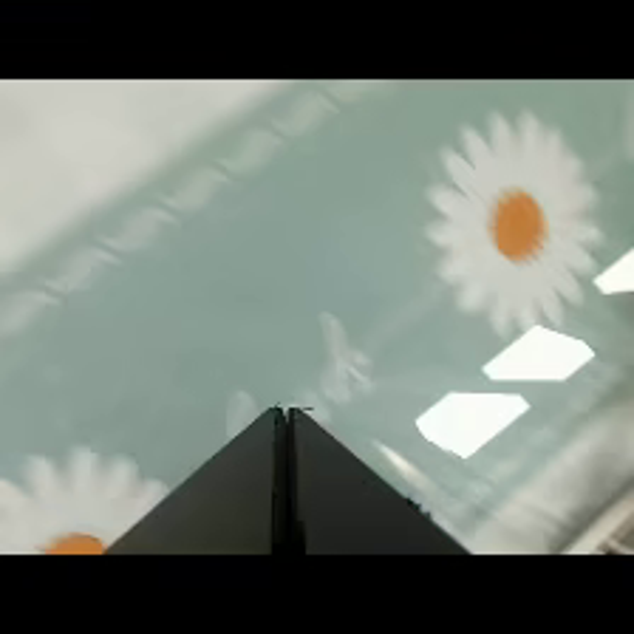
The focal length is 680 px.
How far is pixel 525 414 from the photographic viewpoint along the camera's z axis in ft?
1.39

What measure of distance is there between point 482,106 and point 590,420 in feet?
0.70

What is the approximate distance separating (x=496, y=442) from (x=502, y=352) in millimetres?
57

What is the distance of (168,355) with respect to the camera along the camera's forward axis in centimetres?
34.1

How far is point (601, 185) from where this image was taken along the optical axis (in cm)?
42.7

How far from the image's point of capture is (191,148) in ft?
1.09

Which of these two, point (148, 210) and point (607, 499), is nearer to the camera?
point (148, 210)

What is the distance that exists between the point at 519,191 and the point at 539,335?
0.295ft

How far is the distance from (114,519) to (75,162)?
17.6cm

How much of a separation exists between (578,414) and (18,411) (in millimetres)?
337

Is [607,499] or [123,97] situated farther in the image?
[607,499]

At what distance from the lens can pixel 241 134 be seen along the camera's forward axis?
13.35 inches

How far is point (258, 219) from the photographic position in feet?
1.14

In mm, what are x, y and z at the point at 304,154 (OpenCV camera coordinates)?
(5, -90, 353)

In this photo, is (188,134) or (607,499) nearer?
(188,134)

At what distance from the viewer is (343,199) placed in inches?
14.34

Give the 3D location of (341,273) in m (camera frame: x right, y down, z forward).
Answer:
(0.025, -0.030, 0.369)

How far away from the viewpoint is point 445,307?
0.40 m

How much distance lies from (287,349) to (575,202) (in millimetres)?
207

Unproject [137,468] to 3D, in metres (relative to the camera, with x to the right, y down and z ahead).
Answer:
(-0.080, 0.071, 0.343)

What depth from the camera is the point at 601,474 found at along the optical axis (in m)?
0.45
